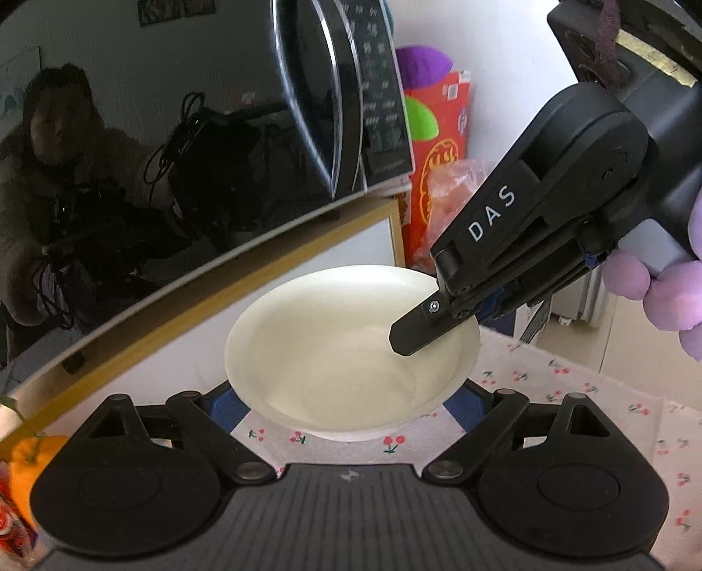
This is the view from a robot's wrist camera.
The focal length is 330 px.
Q1. Let me know the depth of the surface at column 273, row 88. (Unit: inches)
A1. 9.2 inches

Q2. Would the surface at column 547, row 344 be more than 49 inches from the camera in this shot?
A2. no

Q3. Depth estimate for the surface at column 617, row 307, please. (Unit: inches)
A3. 27.0 inches

